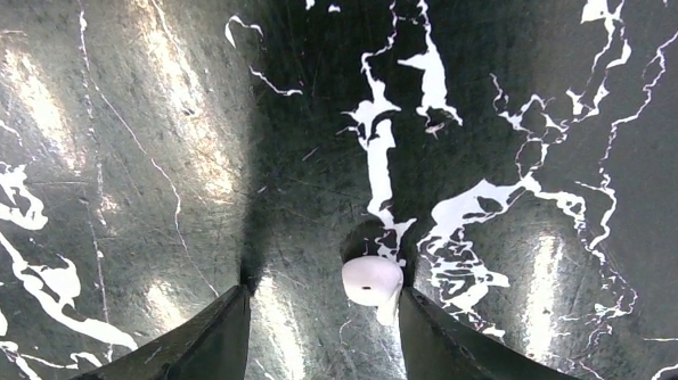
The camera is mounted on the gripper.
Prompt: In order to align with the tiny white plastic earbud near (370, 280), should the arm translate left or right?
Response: right

